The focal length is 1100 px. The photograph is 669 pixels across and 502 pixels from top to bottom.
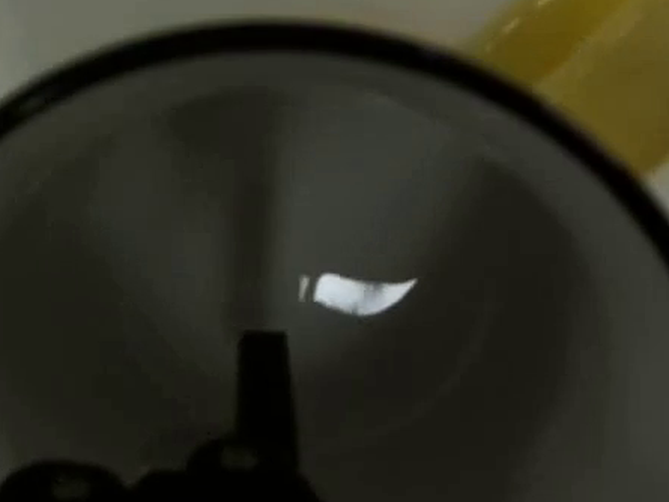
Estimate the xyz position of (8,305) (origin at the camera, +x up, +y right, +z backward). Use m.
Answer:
(-0.008, -0.046, -0.153)

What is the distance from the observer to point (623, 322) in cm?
13.9

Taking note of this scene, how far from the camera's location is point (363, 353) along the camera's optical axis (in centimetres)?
18.0

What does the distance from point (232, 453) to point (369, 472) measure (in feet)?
0.194

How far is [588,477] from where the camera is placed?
14.6 centimetres

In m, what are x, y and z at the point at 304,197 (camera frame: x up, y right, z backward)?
(0.008, -0.005, -0.169)

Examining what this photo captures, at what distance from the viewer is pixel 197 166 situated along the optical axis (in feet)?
0.543

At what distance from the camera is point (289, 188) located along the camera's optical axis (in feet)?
0.553

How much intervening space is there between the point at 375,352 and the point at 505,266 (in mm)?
26

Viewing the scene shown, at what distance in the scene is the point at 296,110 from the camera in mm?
164

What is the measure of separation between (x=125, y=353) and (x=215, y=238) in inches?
0.94

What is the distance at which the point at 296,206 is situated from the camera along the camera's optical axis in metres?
0.170

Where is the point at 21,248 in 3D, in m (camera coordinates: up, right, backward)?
(0.000, -0.045, -0.154)

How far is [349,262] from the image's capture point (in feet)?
0.571

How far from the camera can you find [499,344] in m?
0.171
